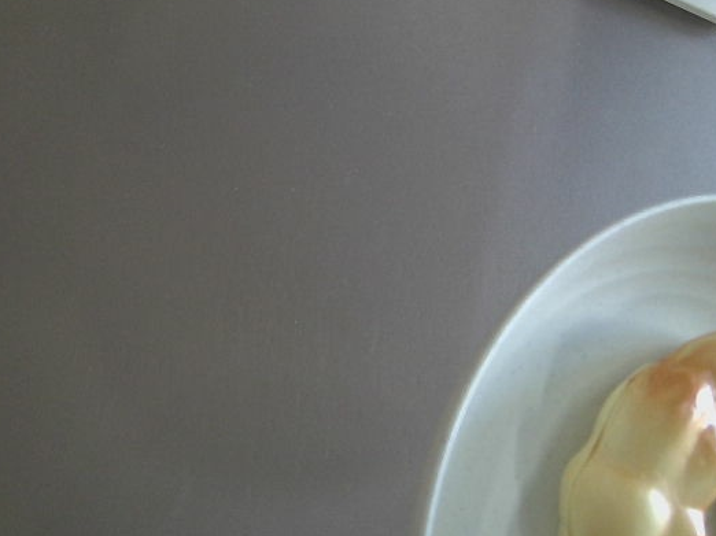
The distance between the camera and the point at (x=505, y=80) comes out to 34 cm.
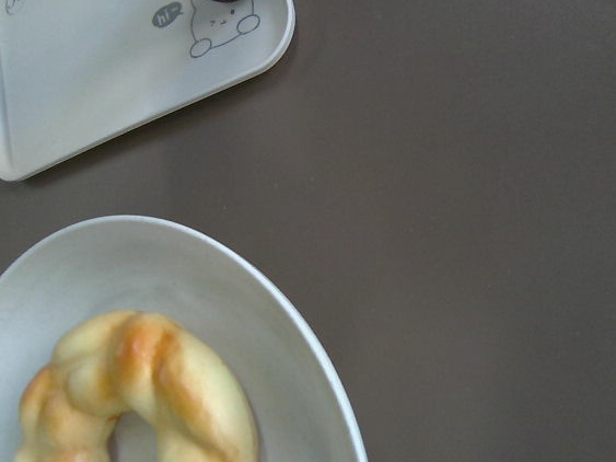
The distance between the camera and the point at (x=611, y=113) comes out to 25 cm.
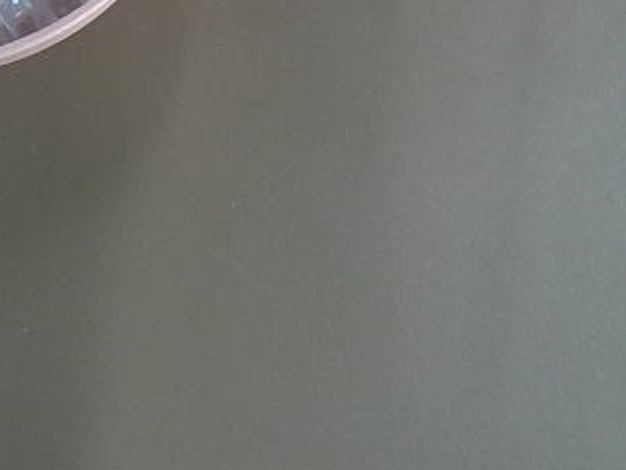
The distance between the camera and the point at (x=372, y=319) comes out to 37 cm.
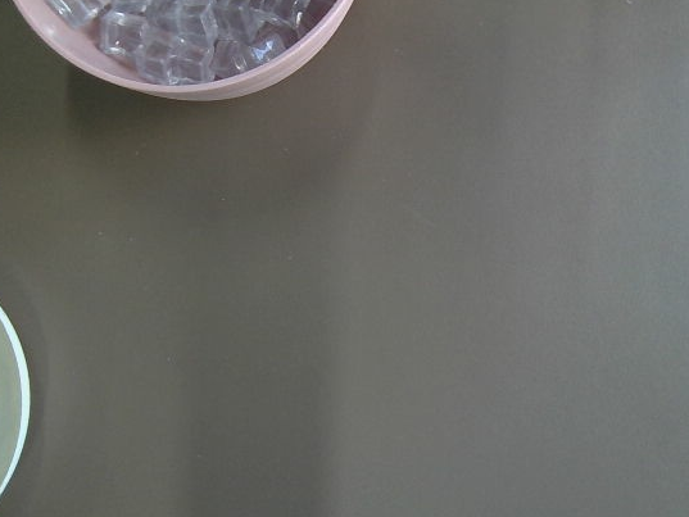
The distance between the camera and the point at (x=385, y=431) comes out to 37 cm.
